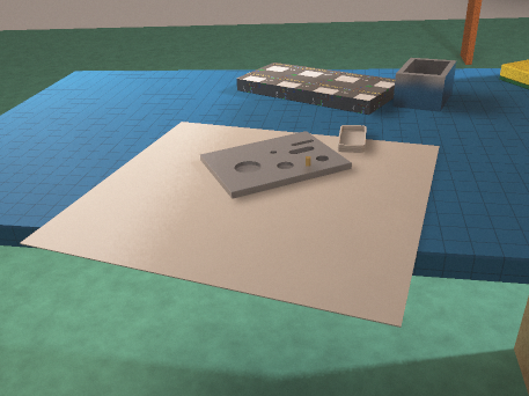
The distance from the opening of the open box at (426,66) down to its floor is 4.5 centimetres.
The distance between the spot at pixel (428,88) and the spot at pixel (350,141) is 17.6 centimetres.
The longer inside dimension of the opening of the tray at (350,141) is 6.6 centimetres.
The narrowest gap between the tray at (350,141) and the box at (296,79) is 7.2 centimetres.
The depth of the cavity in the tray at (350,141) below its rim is 0.8 centimetres.
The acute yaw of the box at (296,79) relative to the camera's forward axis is 52 deg.
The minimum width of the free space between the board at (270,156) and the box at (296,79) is 12.0 centimetres.
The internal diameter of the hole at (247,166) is 3.3 centimetres.
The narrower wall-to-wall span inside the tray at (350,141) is 3.2 centimetres.
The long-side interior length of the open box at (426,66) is 7.8 centimetres.
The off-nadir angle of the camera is 61 deg.
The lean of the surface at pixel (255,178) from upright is 88 deg.
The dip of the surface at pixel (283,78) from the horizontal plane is 0 deg.
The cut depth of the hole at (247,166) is 0.5 centimetres.
